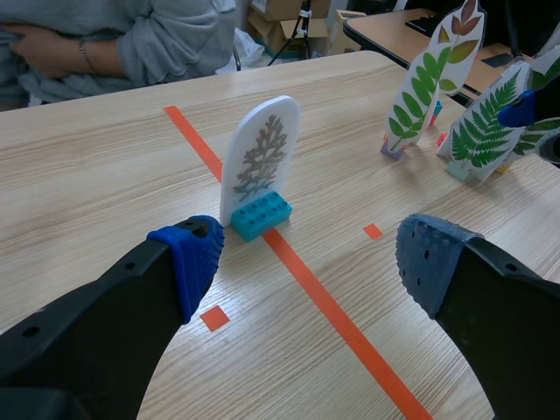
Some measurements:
Looking at the picture, what's the actual width of the small blue brick at column 267, row 212?
Options: 0.04 meters | 0.02 meters | 0.01 meters
=> 0.04 meters
Roughly how long would you say the small blue brick at column 267, row 212 is?
Options: 0.30 meters | 0.07 meters | 0.03 meters | 0.14 meters
=> 0.07 meters
Estimate the distance between the camera and the small blue brick at column 267, row 212.
Options: 0.39 meters | 0.13 meters | 0.22 meters | 0.07 meters
=> 0.39 meters
What is the distance between the camera and the fern card at column 255, row 171?
Options: 0.17 meters | 0.08 meters | 0.35 meters
=> 0.35 meters
